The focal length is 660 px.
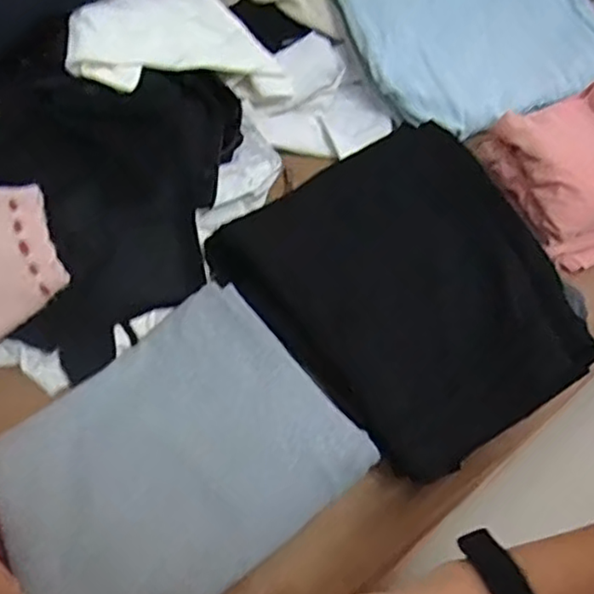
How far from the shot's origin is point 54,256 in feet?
1.90

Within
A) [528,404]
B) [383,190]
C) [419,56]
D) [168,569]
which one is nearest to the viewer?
[168,569]

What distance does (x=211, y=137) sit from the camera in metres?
0.71

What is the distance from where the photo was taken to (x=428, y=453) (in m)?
0.54

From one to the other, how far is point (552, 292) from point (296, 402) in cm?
24.4

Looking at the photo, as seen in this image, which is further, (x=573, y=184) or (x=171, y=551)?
(x=573, y=184)

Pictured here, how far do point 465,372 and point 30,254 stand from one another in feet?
1.26

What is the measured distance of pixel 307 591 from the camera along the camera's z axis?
0.52 m

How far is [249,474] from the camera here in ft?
1.64

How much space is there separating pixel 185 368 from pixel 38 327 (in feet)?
0.60

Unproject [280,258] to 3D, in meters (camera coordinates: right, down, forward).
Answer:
(-0.015, -0.035, 0.594)

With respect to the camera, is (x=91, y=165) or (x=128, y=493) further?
(x=91, y=165)

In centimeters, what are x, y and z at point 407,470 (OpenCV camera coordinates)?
(9.0, 14.1, 53.4)

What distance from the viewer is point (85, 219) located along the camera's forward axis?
0.63 meters

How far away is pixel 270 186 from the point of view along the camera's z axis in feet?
2.40

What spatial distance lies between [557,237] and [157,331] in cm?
39.5

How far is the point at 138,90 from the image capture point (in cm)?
68.6

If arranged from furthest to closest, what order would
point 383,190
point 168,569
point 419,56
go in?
1. point 419,56
2. point 383,190
3. point 168,569

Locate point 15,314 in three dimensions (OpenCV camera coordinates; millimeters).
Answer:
(-248, 15, 588)

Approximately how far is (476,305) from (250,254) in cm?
21.1

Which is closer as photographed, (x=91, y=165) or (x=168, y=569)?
(x=168, y=569)

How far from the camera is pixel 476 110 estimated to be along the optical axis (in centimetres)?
73.2

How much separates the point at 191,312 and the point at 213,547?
0.20 m
